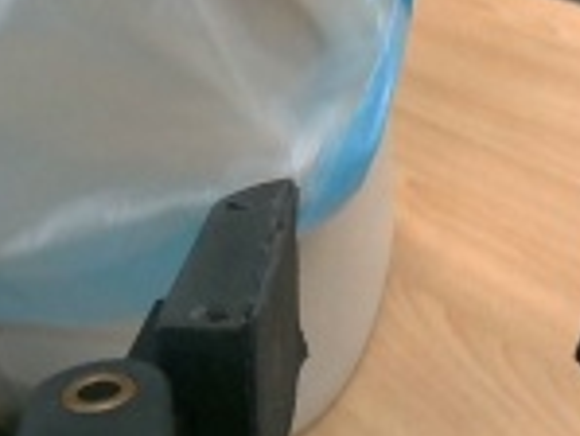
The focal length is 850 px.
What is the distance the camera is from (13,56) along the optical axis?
0.178m

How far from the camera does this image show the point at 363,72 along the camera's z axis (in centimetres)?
22.2

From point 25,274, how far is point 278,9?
3.52 inches

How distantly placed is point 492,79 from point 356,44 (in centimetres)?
28.1

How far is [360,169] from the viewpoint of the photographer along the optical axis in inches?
8.69

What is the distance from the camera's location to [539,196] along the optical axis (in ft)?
1.283

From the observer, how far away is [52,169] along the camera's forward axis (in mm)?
197

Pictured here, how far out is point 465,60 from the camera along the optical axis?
49.8 cm

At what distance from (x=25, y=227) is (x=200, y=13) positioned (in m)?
0.068

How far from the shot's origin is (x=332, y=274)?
0.283 metres

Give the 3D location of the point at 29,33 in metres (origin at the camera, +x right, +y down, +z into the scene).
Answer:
(-0.052, -0.037, 0.175)

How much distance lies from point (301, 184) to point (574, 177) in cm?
23.0

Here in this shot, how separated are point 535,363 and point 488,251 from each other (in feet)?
0.218

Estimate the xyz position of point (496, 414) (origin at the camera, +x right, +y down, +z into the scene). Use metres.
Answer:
(0.075, 0.071, 0.302)

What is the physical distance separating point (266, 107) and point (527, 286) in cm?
18.6

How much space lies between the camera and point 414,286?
35.8 cm

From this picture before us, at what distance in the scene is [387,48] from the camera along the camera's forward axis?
0.228 meters

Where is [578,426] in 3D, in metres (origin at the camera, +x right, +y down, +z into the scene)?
(0.102, 0.074, 0.291)
